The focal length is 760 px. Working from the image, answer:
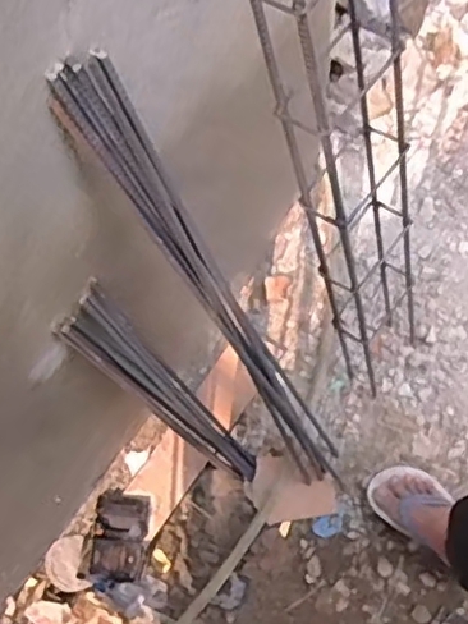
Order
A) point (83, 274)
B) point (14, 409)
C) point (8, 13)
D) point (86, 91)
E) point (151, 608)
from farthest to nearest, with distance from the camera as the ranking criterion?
point (151, 608) → point (14, 409) → point (83, 274) → point (86, 91) → point (8, 13)

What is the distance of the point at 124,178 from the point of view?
75.9 cm

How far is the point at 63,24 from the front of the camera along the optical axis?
640 mm

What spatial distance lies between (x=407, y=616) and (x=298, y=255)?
2.289 feet

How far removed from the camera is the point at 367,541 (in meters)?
1.327

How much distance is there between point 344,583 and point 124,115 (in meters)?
0.940

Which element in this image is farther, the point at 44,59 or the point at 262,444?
the point at 262,444

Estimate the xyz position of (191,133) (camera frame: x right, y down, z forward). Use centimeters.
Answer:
(-5.1, -21.7, 97.0)

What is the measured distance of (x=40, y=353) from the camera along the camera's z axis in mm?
935

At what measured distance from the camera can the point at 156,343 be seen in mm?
1370

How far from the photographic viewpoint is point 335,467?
1.375 metres

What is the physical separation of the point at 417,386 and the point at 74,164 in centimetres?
85.3

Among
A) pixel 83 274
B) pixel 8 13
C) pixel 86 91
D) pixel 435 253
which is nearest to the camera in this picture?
pixel 8 13

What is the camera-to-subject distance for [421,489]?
128.1cm

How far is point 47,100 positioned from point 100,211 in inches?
7.32

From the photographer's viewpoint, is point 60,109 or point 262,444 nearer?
point 60,109

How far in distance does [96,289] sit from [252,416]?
557 millimetres

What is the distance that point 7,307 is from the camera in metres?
0.830

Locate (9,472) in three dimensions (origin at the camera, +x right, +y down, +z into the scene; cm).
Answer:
(-31.3, 22.5, 106.4)

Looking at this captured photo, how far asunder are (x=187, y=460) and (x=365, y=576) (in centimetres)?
38.5

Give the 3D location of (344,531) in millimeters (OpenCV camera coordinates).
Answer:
(200, 397, 1332)

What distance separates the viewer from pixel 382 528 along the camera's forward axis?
4.395ft
